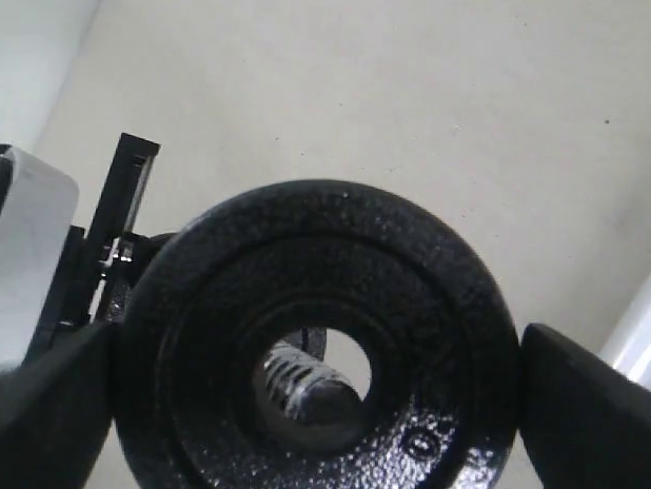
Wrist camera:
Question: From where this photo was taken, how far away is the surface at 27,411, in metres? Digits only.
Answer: 0.071

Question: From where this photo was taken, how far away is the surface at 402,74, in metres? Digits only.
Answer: 0.329

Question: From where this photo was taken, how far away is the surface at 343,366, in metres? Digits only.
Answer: 0.098

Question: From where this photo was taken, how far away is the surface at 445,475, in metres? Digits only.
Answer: 0.065

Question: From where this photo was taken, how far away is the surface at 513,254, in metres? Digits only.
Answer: 0.257

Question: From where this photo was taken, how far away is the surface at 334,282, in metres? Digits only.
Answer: 0.096

